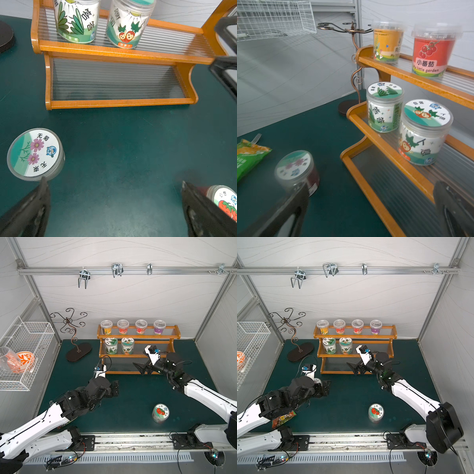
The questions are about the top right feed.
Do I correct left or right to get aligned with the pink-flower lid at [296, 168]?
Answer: left
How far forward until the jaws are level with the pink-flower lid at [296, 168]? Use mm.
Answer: 170 mm
